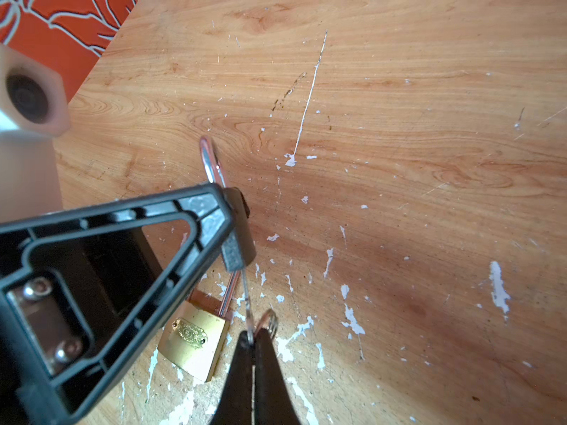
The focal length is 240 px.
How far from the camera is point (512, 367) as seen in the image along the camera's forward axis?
156 millimetres

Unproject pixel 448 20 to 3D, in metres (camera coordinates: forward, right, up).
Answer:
(0.251, 0.158, 0.177)

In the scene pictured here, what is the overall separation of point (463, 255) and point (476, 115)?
0.11 m

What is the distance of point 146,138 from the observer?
0.33 meters

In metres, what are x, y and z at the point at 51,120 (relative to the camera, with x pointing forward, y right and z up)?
(0.102, -0.114, 0.042)

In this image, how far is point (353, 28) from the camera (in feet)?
0.93

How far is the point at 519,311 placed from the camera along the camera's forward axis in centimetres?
16.3

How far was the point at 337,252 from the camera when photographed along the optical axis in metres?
0.20

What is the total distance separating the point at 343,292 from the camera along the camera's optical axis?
191mm

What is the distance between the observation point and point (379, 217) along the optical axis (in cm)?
20.4

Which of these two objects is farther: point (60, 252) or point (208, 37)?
point (208, 37)

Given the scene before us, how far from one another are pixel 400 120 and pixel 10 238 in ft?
0.87

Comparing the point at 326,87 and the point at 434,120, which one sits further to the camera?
the point at 326,87

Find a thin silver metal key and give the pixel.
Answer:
[249,322]

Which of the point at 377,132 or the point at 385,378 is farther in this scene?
the point at 377,132

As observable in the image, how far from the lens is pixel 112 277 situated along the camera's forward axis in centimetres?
9.6

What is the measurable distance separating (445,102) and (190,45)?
386 millimetres

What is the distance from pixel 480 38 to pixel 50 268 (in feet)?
1.12
